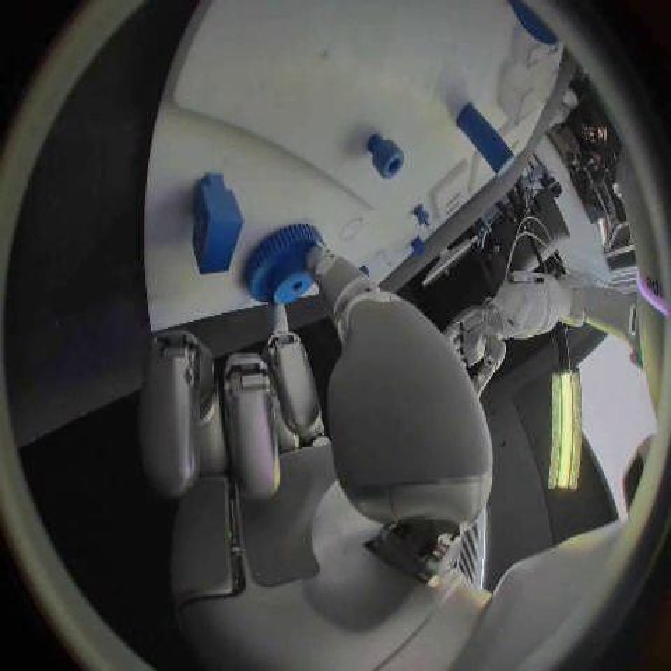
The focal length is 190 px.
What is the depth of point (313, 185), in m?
0.091
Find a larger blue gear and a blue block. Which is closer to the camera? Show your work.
Larger blue gear: at (276, 271), depth ≈ 11.2 cm
Blue block: at (217, 224), depth ≈ 5.0 cm
Comparison: 5.0 < 11.2
Answer: blue block
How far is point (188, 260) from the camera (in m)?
0.078
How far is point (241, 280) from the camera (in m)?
0.120
